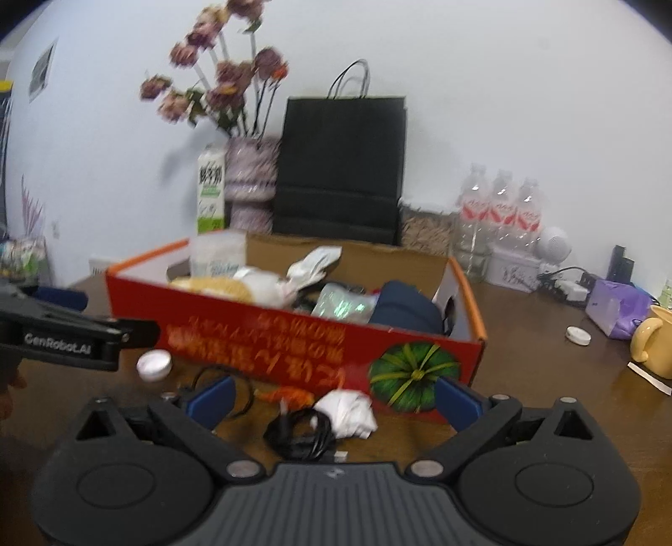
(1) Work out how far the surface at column 96, row 358 is from the surface at column 407, row 181. [centimetres]
Solution: Taking depth into account, the surface at column 96, row 358 and the surface at column 407, row 181 are 65.6 centimeters apart.
(2) Check which of the surface at column 310, row 73 and the surface at column 96, row 358 is farther from the camera.
Solution: Checking the surface at column 310, row 73 against the surface at column 96, row 358, the farther from the camera turns out to be the surface at column 310, row 73.
(3) How far is the surface at column 357, row 107 from where the picture was taken, in centimetres?
Solution: The camera is separated from the surface at column 357, row 107 by 51.6 centimeters.
(4) Looking at this photo, would you say the surface at column 521, row 206 is nearer to the camera than the surface at column 253, row 239?
Solution: No.
(5) What's the as-the-crow-flies distance from the surface at column 310, row 73 to the surface at column 298, row 51, in centimetres?
Solution: Taking depth into account, the surface at column 310, row 73 and the surface at column 298, row 51 are 7.7 centimeters apart.
(6) what is distance of the surface at column 298, row 51 to the camera
[centimetres]
Solution: The surface at column 298, row 51 is at a depth of 57.7 centimeters.
(7) From the camera, how far is the surface at column 407, row 181, in centimetres?
Solution: From the lens, the surface at column 407, row 181 is about 64.0 centimeters away.
